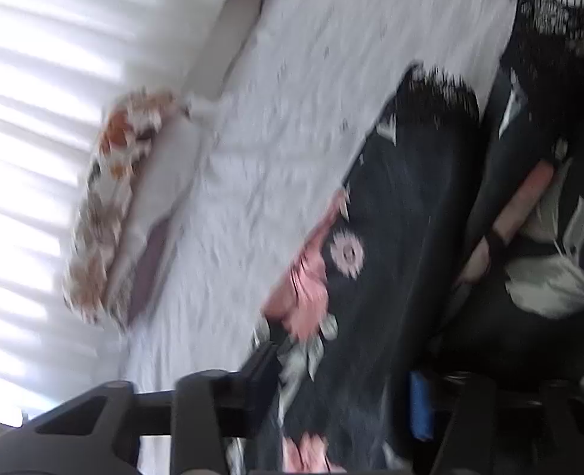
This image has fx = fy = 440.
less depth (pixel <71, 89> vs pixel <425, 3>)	Pixel <425, 3>
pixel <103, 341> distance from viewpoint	1.71 meters
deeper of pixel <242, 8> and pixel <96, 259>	Pixel <242, 8>
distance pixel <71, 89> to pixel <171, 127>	0.66 meters
